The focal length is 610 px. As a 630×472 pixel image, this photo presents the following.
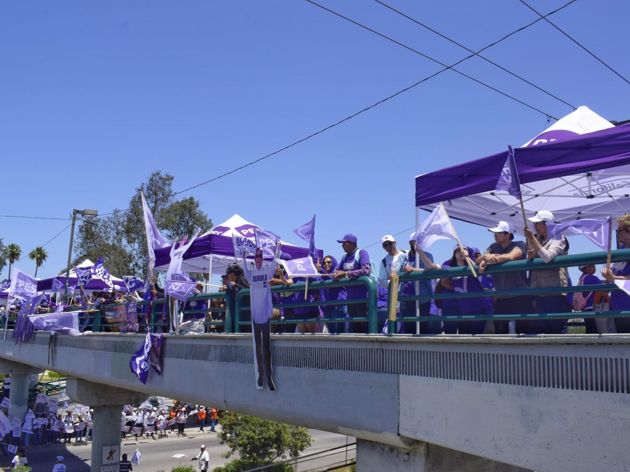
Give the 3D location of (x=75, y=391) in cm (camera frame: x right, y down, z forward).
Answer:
(-687, 449, 1741)

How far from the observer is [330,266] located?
860 centimetres

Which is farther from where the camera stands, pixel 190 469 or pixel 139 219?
pixel 139 219

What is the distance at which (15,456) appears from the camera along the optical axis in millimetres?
25484

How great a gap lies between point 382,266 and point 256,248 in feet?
6.81

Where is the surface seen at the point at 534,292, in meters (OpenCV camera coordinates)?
(2.00, 0.52, 5.50)

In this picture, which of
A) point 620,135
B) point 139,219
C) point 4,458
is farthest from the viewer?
point 139,219

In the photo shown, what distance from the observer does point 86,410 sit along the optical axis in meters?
34.2

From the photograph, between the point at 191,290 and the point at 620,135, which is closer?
the point at 620,135

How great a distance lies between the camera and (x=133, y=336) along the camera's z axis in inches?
506

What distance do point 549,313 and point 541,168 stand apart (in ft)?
6.03

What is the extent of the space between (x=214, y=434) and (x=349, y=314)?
2768 centimetres

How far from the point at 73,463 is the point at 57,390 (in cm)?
1624

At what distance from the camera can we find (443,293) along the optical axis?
20.5 feet

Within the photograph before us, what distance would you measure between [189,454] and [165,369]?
56.5ft

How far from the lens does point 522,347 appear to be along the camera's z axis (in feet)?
17.9

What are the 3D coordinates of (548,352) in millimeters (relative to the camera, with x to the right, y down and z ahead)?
(2021, 1008, 5246)

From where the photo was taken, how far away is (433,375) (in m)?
6.25

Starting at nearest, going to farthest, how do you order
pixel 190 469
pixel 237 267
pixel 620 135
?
pixel 620 135, pixel 237 267, pixel 190 469

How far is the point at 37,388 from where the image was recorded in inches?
1531

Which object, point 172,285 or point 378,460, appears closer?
point 378,460

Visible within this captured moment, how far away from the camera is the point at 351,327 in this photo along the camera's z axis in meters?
8.18

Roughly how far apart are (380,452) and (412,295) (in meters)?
1.86
